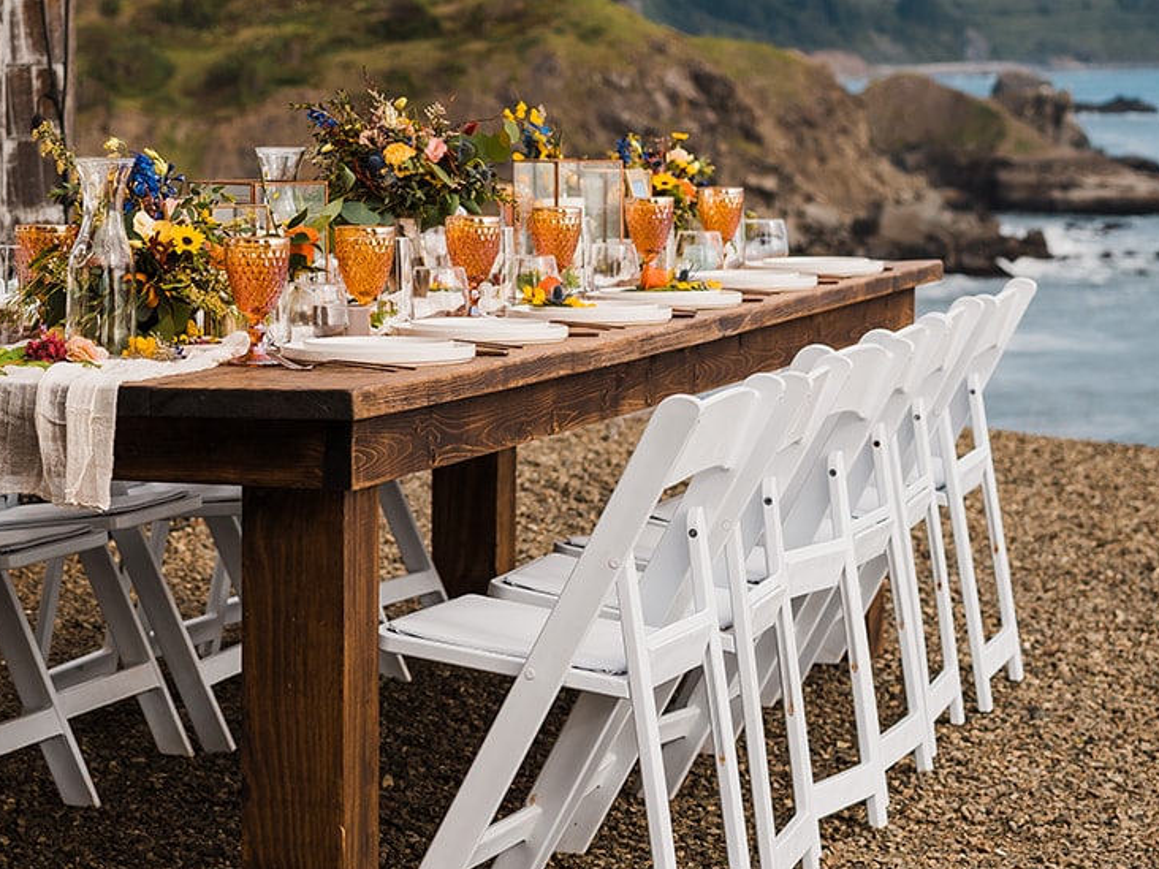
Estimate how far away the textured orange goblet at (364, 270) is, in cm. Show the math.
Endpoints: (364, 225), (364, 304)
True span ~ 12.9 cm
Span in pixels = 304 - 225 = 79 px
Focal length ~ 2420 px
Distance from the camera = focal length * true span / span in pixels = 2420 * 12.9 / 79 = 395.2 cm
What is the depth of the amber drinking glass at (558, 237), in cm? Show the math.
Endpoints: (568, 204), (568, 281)
True span ~ 14.6 cm
Span in pixels = 281 - 204 = 77 px
Distance from the camera = focal length * true span / span in pixels = 2420 * 14.6 / 77 = 458.9 cm
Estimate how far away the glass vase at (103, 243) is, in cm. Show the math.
Endpoints: (111, 156), (111, 355)
True span ~ 29.7 cm
Span in pixels = 355 - 156 = 199 px
Distance from the camera = focal length * true span / span in pixels = 2420 * 29.7 / 199 = 361.2 cm
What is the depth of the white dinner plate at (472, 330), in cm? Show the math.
Endpoints: (396, 326), (568, 335)
True span ~ 28.7 cm
Span in pixels = sqrt((568 - 396)**2 + (335 - 326)**2) = 172 px
Distance from the camera = focal length * true span / span in pixels = 2420 * 28.7 / 172 = 403.8 cm
